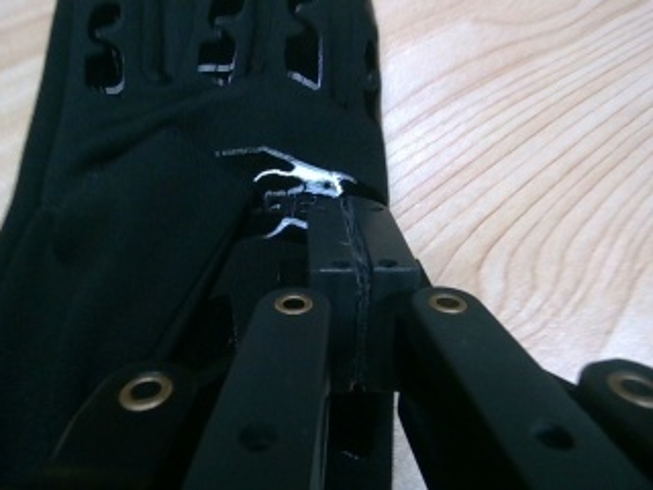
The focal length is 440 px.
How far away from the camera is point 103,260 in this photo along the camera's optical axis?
9.5 cm

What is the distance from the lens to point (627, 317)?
0.12m

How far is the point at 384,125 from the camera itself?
13.7cm

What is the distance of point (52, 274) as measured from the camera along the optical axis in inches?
4.17

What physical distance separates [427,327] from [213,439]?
0.04 m

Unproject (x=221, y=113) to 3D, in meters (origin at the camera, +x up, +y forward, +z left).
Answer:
(0.036, 0.118, 0.028)

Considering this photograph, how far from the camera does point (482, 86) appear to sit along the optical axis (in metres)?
0.15

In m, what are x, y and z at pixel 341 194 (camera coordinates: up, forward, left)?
(0.012, 0.109, -0.004)

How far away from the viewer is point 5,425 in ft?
0.27

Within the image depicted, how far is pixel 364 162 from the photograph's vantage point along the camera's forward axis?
11.9 centimetres

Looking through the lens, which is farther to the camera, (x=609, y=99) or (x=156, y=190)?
(x=609, y=99)

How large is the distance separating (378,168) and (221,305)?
5.8cm

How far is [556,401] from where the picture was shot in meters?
0.06

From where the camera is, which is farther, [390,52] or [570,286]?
[390,52]

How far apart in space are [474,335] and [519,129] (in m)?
0.10

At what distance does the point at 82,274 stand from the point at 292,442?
7.4cm

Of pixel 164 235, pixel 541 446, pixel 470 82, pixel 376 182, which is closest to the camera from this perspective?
pixel 541 446

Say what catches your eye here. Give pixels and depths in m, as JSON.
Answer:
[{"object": "black glove", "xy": [137, 254], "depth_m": 0.094}]
